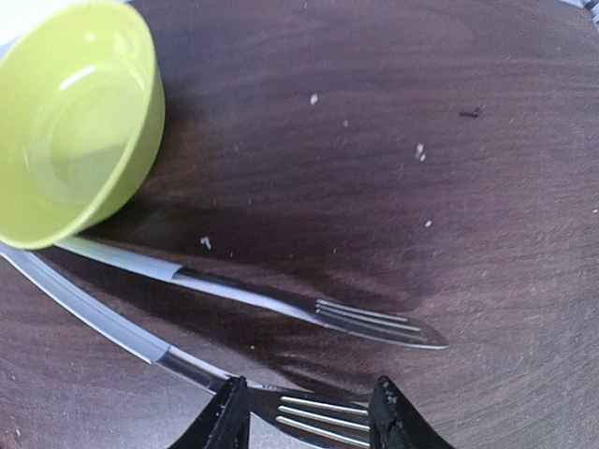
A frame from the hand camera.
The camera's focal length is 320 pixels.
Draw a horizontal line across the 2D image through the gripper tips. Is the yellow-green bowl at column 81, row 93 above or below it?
Above.
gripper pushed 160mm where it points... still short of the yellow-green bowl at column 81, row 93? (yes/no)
No.
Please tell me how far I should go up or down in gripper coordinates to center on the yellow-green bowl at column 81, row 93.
Up: 97mm.
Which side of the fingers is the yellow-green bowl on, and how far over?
Left: 121mm.
